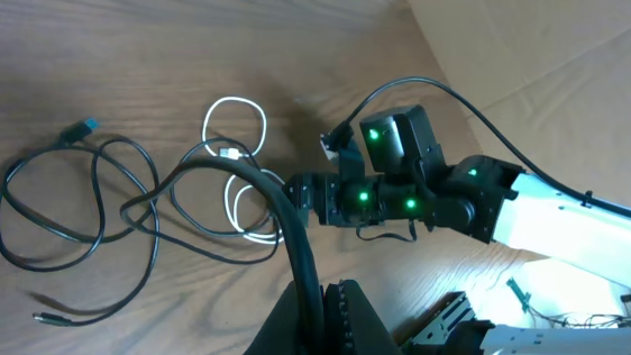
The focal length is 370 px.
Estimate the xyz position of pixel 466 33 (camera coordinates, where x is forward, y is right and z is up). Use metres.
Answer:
(0.911, 0.386, 0.368)

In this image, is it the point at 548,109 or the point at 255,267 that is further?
the point at 548,109

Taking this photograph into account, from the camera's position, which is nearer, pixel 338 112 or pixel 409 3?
pixel 338 112

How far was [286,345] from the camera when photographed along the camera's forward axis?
6.3 cm

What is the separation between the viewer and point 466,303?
0.68m

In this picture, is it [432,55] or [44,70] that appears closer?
[44,70]

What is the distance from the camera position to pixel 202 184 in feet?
1.58

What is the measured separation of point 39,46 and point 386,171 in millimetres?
427

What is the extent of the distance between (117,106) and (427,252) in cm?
56.5

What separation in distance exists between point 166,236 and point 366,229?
0.32m

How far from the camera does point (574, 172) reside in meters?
0.81

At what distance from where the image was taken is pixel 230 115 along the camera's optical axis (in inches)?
21.48

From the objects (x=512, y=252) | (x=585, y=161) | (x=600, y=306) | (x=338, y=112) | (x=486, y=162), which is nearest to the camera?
(x=486, y=162)

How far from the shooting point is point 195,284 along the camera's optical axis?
436mm

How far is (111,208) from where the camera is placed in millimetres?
412

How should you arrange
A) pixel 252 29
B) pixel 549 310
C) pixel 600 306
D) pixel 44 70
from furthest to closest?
1. pixel 600 306
2. pixel 549 310
3. pixel 252 29
4. pixel 44 70

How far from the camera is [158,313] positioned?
0.40m

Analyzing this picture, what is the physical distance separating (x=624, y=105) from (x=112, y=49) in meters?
0.93

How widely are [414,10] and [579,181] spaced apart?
607 millimetres

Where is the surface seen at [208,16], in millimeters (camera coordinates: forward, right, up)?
(585, -173, 260)

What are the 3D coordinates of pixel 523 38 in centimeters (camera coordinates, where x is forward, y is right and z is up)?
(81.9, 48.1, 32.0)

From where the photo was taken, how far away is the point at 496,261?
0.81m

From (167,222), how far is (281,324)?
41.0 cm
